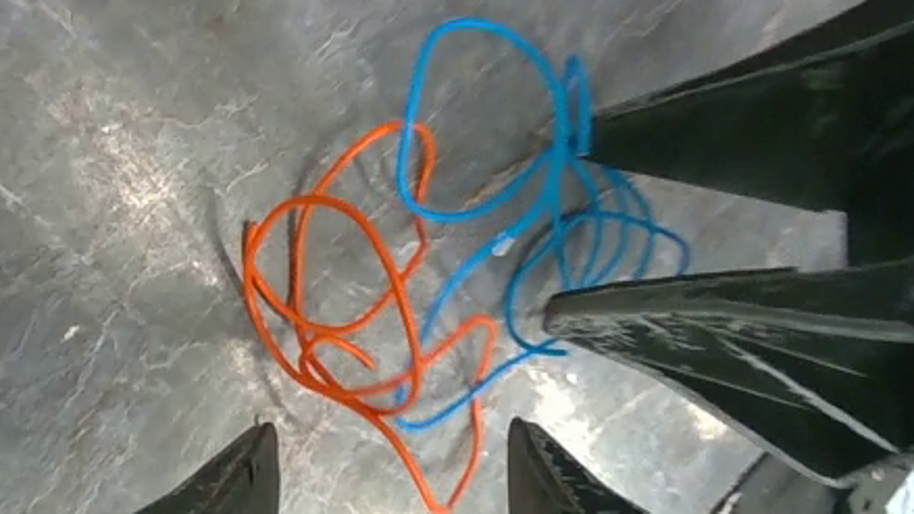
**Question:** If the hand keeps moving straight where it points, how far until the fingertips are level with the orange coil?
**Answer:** approximately 39 mm

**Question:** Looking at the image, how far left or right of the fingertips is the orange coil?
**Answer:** left 20 mm

